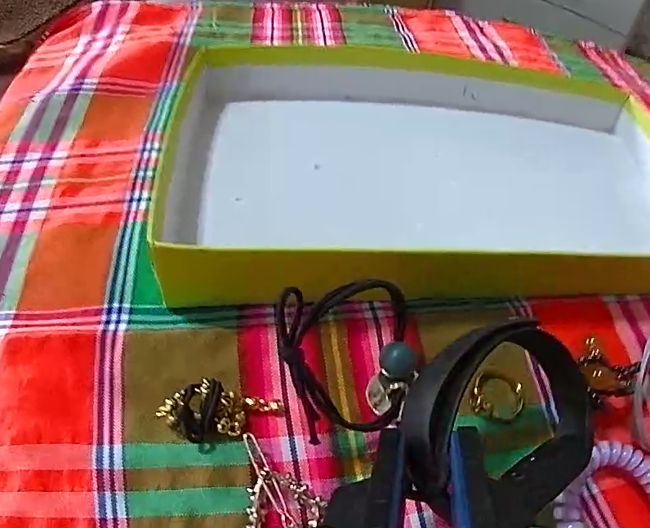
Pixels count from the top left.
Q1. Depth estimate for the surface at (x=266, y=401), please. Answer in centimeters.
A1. I'd estimate 16.2 cm.

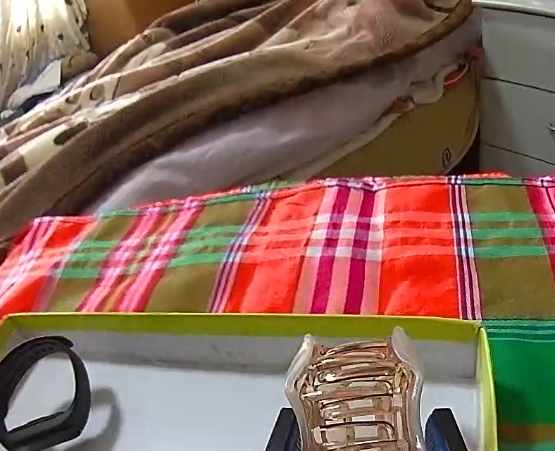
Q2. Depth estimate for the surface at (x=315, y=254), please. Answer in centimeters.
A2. I'd estimate 24.2 cm.

